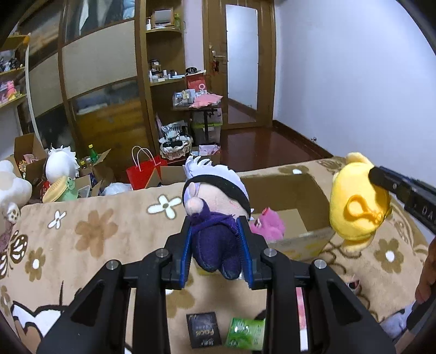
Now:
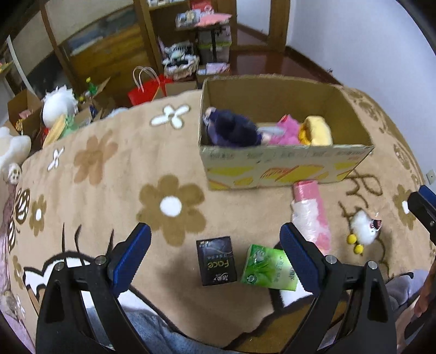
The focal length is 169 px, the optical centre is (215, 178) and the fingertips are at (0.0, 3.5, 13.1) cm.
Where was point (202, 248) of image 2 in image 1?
[191, 320]
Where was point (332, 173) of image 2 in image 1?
[305, 253]
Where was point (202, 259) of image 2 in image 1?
[191, 328]
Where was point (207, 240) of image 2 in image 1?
[195, 314]
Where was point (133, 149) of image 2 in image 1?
[132, 232]
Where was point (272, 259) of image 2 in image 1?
[251, 327]
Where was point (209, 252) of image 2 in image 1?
[197, 323]
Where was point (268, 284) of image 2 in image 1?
[248, 347]
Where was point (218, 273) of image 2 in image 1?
[204, 339]
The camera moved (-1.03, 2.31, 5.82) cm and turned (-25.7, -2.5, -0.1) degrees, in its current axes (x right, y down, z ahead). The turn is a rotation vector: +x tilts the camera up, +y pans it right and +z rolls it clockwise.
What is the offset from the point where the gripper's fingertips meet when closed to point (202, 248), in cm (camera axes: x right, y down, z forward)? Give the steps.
Same point in image 1: (191, 320)
Lens distortion: too large to triangulate
Depth ≈ 20.1 cm
Right of the camera ≈ -1.7 cm
Down from the camera ≈ 9.0 cm
From the fingertips = (right, down, depth) - fingertips = (-1.7, 9.0, 20.1) - (0.0, 3.5, 13.1) = (-1.7, 5.5, 7.0) cm
Would the fingertips close on that exact spot? no
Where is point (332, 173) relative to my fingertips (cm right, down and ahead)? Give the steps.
Same point in image 1: (305, 253)
Lens distortion: too large to triangulate
Depth ≈ 21.7 cm
Right of the camera ≈ 18.1 cm
Down from the camera ≈ -0.7 cm
From the fingertips = (right, down, depth) - fingertips = (18.1, -0.7, 21.7) - (0.0, 3.5, 13.1) = (18.1, -4.2, 8.6) cm
Would the fingertips close on that exact spot? no
